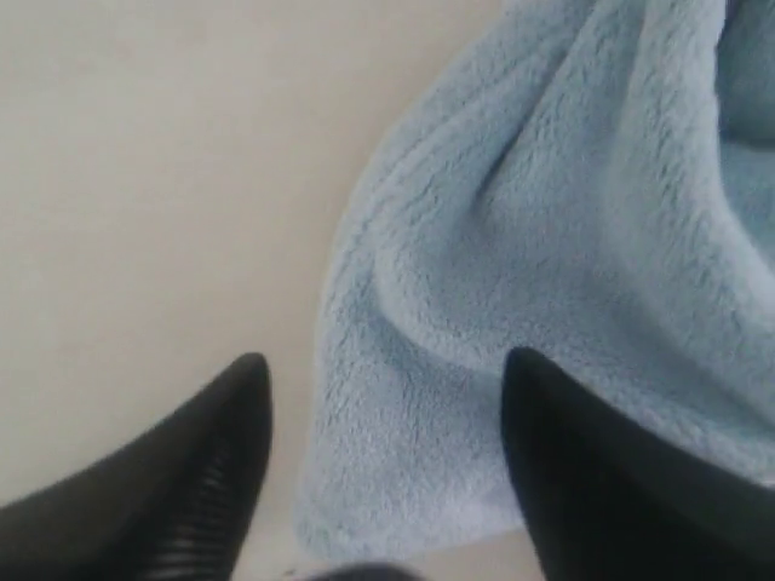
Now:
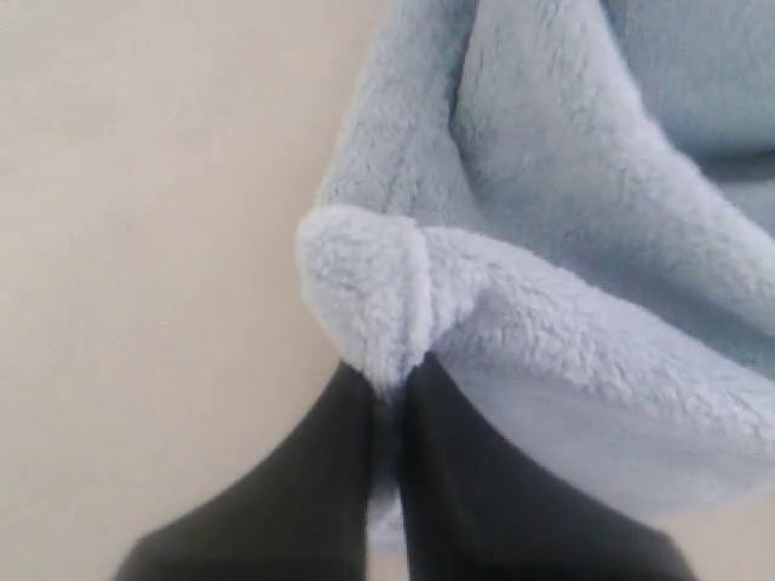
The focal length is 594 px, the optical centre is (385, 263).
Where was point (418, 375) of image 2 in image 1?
on the gripper
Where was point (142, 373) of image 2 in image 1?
[289, 253]
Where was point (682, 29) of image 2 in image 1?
out of view
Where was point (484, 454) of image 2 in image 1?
on the gripper
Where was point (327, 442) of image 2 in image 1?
on the gripper
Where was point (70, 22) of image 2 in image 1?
out of view
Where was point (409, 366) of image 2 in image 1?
moved
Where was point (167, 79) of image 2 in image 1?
out of view
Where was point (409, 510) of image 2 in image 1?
on the gripper
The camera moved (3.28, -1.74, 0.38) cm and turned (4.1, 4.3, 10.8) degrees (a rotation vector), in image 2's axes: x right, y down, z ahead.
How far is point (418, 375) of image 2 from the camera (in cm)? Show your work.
Match in image 1: it moves with the camera, so can't triangulate
Depth ≈ 10.2 cm
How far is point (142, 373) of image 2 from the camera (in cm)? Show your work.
Match in image 1: (289, 253)
Lens distortion: small
Corrected for the turn = (289, 253) rotated by (-4.1, -4.3, -10.8) degrees = (246, 318)
Disparity in x = 246 - 142 = 104 px
Pixels from centre = 246 - 385 = -139 px
Depth = (focal length × move right - pixels from centre × move ahead) / disparity = (594 × 3.28 - (-139) × 0.38) / 104 = (1948.32 - (-52.82)) / 104 = 2001.14 / 104 = 19.2 cm
